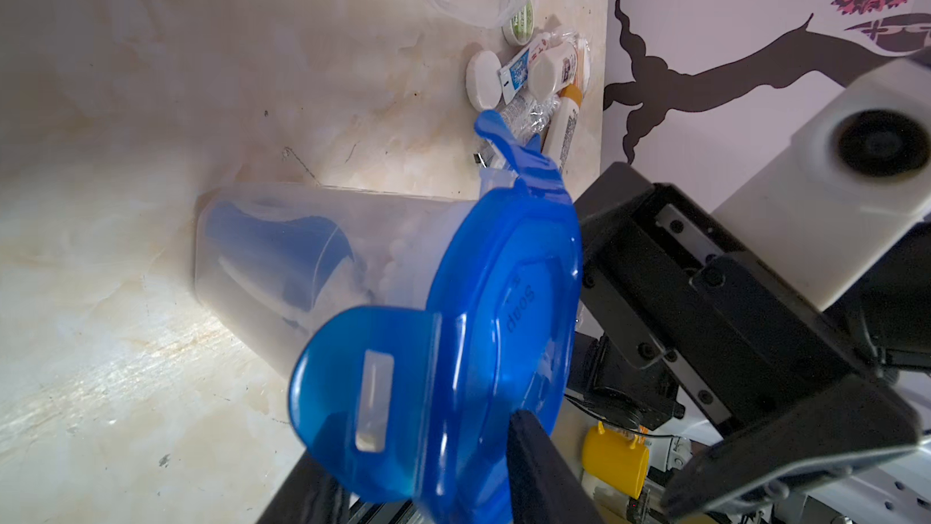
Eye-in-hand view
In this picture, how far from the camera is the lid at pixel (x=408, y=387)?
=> 7 cm.
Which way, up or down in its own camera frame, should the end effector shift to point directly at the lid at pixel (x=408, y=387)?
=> Up.
